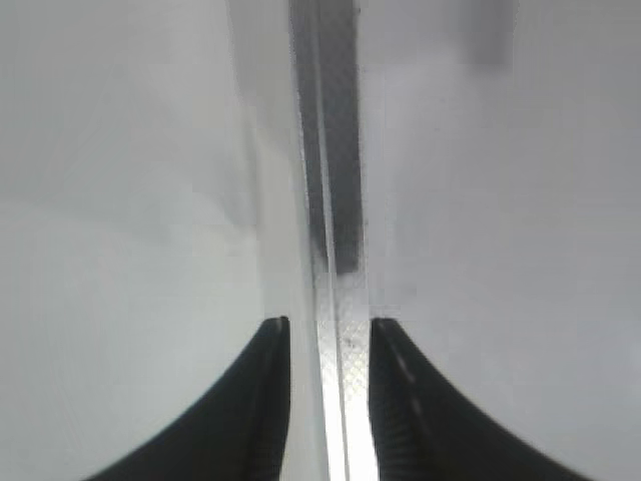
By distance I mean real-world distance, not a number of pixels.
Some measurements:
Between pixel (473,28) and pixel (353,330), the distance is 9.0 centimetres.
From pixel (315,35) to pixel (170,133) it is 4.6 centimetres.
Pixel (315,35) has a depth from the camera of 12.8 centimetres.
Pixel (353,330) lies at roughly 14.7 centimetres from the camera.
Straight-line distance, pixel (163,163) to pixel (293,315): 5.8 centimetres.
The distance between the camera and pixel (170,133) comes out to 13.3 centimetres.
